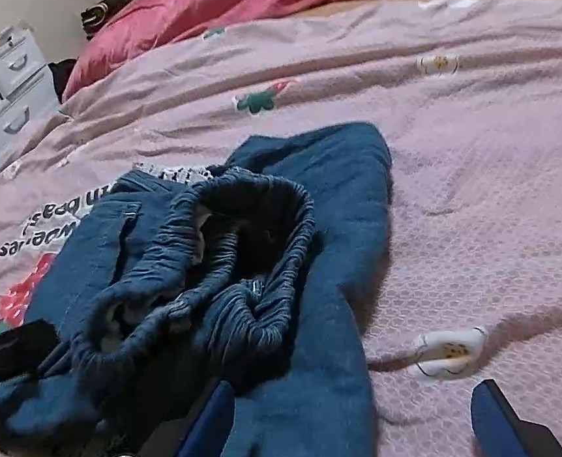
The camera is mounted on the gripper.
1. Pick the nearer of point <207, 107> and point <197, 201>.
Point <197, 201>.
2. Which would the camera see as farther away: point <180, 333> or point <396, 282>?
Point <396, 282>.
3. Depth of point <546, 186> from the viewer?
17.8 centimetres.
